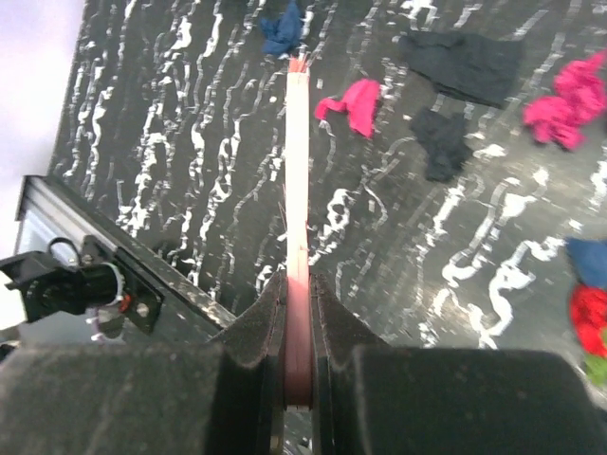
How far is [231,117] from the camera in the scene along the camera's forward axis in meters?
0.449

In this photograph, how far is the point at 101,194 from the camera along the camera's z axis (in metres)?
0.586

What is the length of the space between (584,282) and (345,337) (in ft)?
0.936

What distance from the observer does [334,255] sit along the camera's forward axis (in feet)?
1.285

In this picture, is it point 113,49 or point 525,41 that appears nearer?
point 525,41

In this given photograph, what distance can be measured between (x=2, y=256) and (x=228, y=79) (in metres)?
0.619

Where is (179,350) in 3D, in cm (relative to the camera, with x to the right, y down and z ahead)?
(-1.2, 1.1, 3.5)

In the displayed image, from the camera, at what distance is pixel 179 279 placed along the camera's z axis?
0.515 m

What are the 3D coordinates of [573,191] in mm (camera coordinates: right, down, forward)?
(210, -31, 287)

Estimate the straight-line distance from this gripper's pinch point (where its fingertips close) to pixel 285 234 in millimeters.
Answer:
272

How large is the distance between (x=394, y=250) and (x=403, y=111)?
0.132 metres

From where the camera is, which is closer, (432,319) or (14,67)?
(432,319)

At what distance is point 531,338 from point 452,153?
0.168m

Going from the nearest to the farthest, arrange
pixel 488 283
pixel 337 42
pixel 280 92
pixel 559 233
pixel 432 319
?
pixel 559 233
pixel 488 283
pixel 432 319
pixel 337 42
pixel 280 92

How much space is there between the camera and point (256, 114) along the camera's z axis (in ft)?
1.416

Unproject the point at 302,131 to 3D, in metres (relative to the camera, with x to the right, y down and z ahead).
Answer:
(-0.001, -0.037, 0.136)

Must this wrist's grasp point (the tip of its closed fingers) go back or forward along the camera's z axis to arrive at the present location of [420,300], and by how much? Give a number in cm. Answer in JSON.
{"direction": "forward", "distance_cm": 20.0}

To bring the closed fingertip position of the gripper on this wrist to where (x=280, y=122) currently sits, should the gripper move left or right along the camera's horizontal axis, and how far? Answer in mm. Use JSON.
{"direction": "left", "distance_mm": 25}

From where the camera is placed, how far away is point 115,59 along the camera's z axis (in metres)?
0.553

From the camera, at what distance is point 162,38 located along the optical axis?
0.502 m

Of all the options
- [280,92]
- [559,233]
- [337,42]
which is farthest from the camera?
[280,92]

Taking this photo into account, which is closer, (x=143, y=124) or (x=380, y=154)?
(x=380, y=154)

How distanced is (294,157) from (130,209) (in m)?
0.490

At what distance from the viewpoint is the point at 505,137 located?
12.14 inches

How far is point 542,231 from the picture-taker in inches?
11.76

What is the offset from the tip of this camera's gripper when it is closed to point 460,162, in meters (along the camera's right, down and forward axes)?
(0.136, -0.079, 0.169)

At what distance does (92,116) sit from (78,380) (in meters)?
0.669
